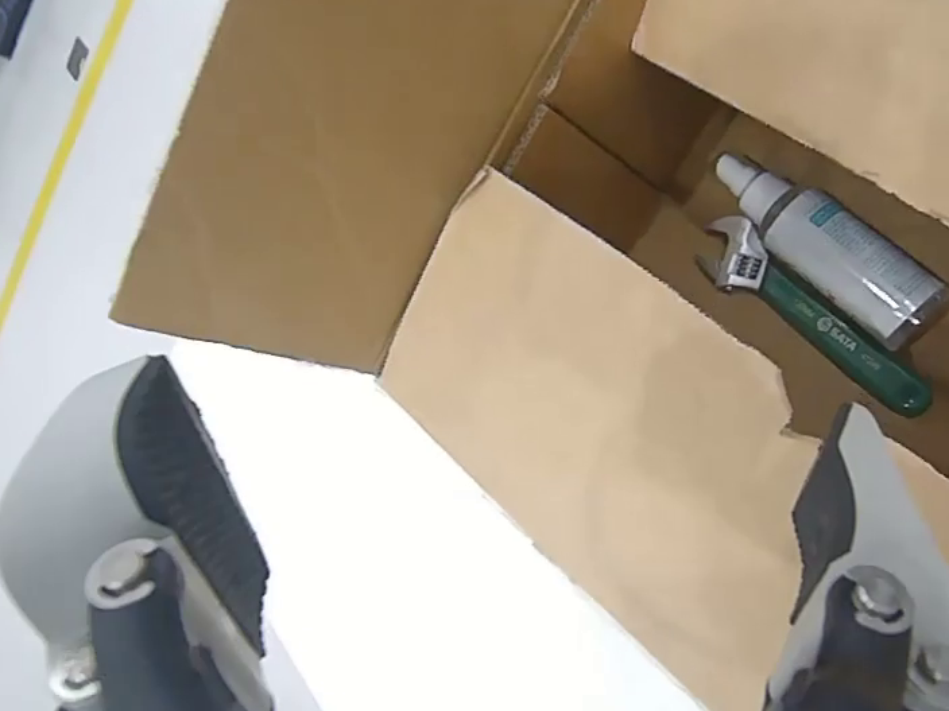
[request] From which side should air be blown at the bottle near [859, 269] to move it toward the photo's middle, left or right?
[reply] right
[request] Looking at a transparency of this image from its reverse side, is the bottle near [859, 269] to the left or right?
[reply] left
